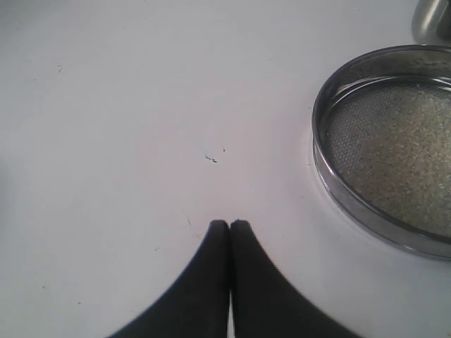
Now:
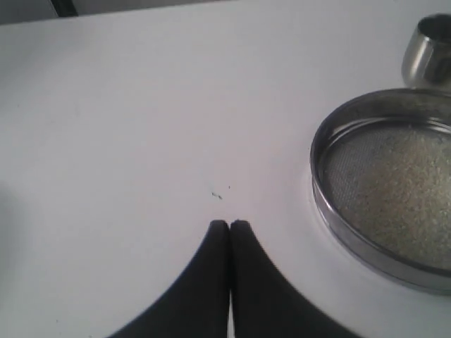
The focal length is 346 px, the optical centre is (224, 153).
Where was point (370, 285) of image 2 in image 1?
[371, 251]
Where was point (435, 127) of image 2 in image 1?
[444, 87]
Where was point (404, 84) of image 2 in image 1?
[413, 41]
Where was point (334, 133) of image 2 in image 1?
[338, 92]
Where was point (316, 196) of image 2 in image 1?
[316, 160]
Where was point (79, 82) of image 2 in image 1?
[62, 37]
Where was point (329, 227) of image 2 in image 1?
[329, 191]
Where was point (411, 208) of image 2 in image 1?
[417, 173]
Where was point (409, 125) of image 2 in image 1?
[418, 85]
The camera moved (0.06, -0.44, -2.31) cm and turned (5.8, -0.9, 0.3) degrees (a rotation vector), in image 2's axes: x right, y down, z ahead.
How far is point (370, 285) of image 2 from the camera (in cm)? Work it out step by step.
Match in image 1: (371, 251)
Lens distortion: small
Corrected for the turn = (371, 251) rotated by (-5.8, 0.9, -0.3) degrees = (383, 290)
Shift in x = 383 - 370 = 13 px
Pixels from centre = 383 - 224 = 159 px
Depth = (focal length * move right - pixels from centre * move ahead) / shift = (346 * 0.06 - 159 * (-2.31)) / 13 = (20.76 - (-367.29)) / 13 = 388.05 / 13 = 29.9 cm
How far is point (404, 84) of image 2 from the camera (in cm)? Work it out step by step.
Match in image 1: (413, 41)
Lens distortion: small
Corrected for the turn = (413, 41) rotated by (-5.8, 0.9, -0.3) degrees = (414, 77)
Shift in x = 414 - 404 = 10 px
Pixels from centre = 414 - 224 = 190 px
Depth = (focal length * move right - pixels from centre * move ahead) / shift = (346 * 0.06 - 190 * (-2.31)) / 10 = (20.76 - (-438.9)) / 10 = 459.66 / 10 = 46.0 cm
